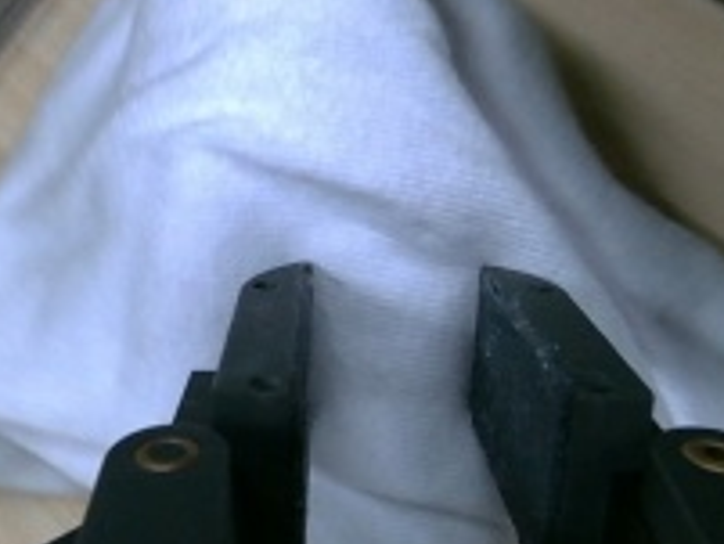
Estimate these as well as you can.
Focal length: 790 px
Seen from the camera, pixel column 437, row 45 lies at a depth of 0.090 m.
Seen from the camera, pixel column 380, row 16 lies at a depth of 0.088 m.
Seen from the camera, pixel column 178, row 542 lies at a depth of 0.057 m.
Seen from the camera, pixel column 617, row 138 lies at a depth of 0.138 m.
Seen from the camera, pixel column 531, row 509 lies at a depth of 0.080 m.
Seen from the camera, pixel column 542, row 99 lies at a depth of 0.103 m.
